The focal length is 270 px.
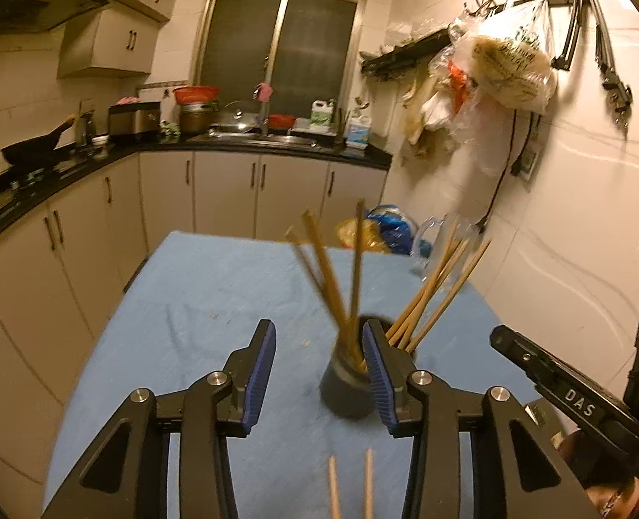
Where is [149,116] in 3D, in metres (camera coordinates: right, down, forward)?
(-0.932, -0.782, 1.097)

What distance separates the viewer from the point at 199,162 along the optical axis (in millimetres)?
1266

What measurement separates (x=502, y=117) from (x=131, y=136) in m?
1.659

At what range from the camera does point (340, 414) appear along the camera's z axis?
0.266 metres

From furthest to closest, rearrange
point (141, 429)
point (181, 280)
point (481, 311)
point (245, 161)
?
1. point (245, 161)
2. point (481, 311)
3. point (181, 280)
4. point (141, 429)

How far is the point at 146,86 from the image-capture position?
1.340m

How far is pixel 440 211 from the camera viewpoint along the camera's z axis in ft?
3.054

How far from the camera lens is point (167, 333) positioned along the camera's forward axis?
31.5 cm

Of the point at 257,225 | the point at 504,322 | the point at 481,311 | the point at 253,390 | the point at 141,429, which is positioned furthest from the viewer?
the point at 257,225

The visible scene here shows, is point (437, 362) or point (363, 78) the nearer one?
point (437, 362)

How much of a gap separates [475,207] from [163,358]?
0.875 metres

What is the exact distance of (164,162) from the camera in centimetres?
122.5

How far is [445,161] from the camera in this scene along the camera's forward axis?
0.897 metres

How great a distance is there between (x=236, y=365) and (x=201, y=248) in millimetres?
472

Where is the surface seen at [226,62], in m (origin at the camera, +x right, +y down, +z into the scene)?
(-0.671, -1.416, 1.466)

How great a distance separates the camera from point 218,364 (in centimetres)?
29.8

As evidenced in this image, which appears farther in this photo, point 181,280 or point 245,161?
point 245,161

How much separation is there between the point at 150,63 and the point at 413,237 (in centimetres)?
205.9

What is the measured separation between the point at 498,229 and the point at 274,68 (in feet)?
5.872

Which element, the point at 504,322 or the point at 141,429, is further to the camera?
the point at 504,322

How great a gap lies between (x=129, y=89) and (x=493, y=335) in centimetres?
233.0

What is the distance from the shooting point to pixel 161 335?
31.0cm

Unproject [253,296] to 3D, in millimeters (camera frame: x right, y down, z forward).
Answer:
(-106, 60, 421)
